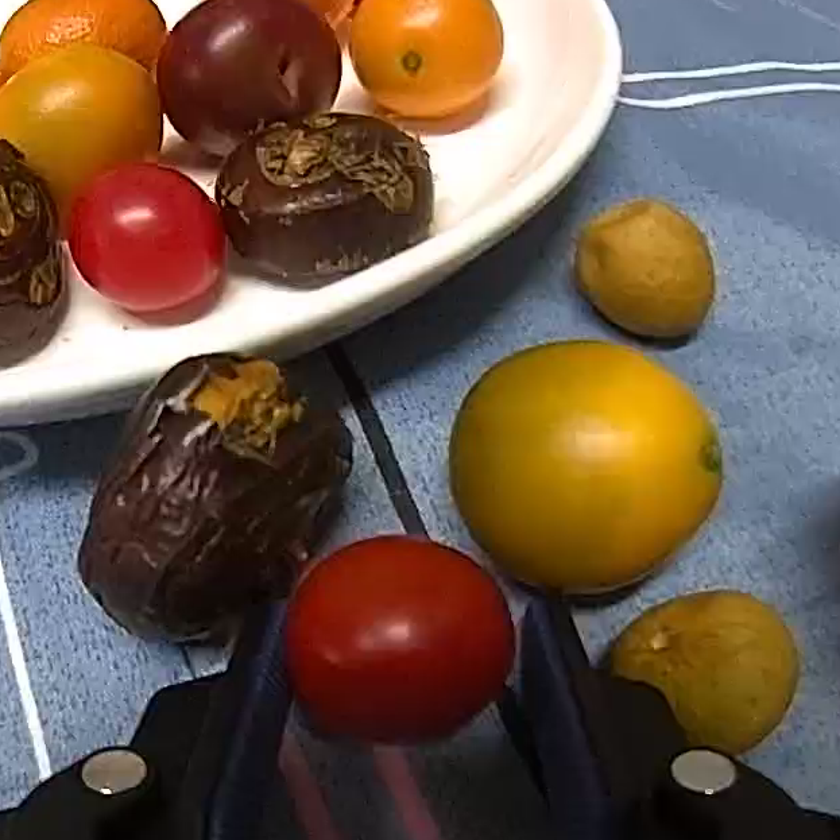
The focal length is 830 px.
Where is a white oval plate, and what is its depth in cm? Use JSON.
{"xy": [553, 161], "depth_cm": 14.4}
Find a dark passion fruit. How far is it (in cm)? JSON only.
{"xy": [216, 498], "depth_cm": 9.8}
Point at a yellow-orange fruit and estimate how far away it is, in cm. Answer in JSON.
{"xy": [580, 464], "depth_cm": 10.8}
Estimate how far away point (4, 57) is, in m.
0.173
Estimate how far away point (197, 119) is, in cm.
16.5
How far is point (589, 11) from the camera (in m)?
0.189
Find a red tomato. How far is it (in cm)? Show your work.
Position in the image: (398, 639)
Opposite edges: (284, 645), (517, 636)
Size in the image = sqrt((517 - 284)^2 + (645 - 636)^2) = 233 px
Physical size ≈ 3.1 cm
Depth = focal length * physical size / size in the image = 830 * 3.1 / 233 = 11.0 cm
